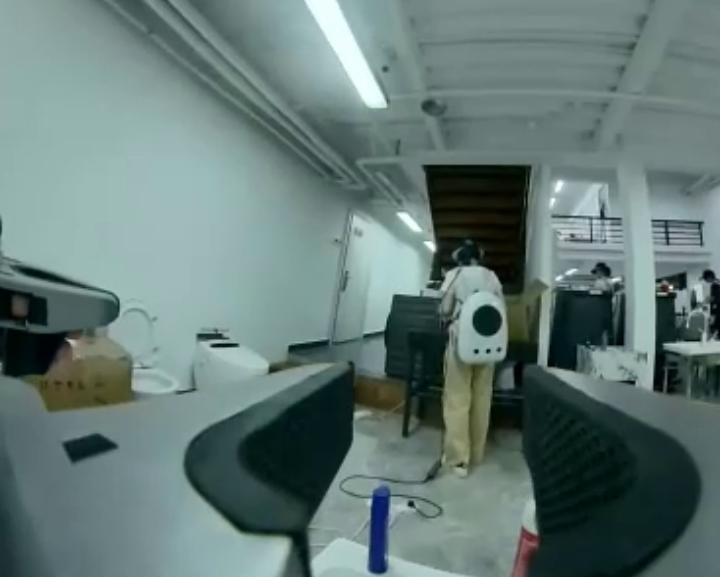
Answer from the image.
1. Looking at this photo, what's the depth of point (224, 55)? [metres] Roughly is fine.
1.7 m
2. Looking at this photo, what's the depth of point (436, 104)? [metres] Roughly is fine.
1.8 m
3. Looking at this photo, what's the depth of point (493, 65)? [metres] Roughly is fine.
1.7 m
